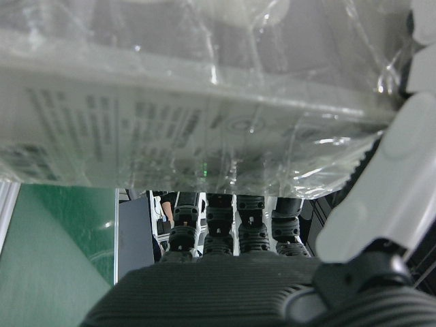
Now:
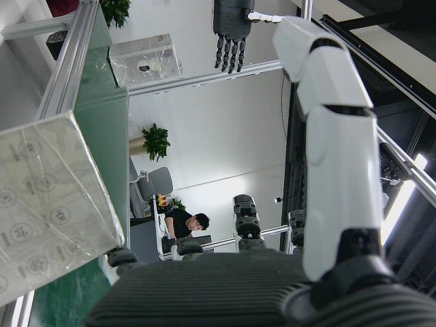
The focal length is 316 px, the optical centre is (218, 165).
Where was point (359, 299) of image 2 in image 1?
on the gripper
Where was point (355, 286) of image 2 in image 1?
on the gripper
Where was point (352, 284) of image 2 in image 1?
on the gripper
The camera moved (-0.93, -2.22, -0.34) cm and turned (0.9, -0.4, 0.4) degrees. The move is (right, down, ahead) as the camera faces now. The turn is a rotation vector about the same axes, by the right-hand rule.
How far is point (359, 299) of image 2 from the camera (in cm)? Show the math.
Same point in image 1: it moves with the camera, so can't triangulate
Estimated depth ~ 14.0 cm
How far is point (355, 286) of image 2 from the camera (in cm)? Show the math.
Same point in image 1: it moves with the camera, so can't triangulate
Estimated depth ~ 14.8 cm
